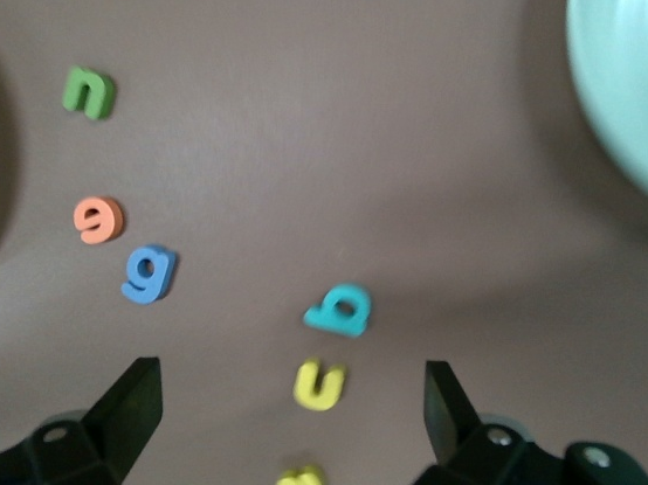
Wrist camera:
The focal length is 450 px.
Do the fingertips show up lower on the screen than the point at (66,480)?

No.

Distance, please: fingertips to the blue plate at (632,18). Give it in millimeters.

I'd put it at 210 mm.

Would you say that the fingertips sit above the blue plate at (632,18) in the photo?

No.

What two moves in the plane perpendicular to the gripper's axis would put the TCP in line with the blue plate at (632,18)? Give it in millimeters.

You'd move 148 mm to the right and 139 mm up.

